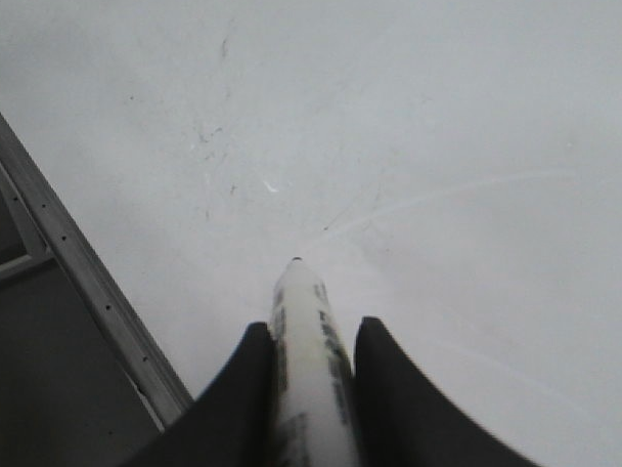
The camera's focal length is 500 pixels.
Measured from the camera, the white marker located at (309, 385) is 0.089 m away.
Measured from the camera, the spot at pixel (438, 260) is 0.217 m away.
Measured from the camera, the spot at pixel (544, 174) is 0.203 m away.
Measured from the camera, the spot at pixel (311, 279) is 0.241 m away.
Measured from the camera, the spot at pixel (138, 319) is 0.285 m away.
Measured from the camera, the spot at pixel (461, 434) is 0.070 m away.
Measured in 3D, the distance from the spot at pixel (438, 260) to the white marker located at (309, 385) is 0.140 m.
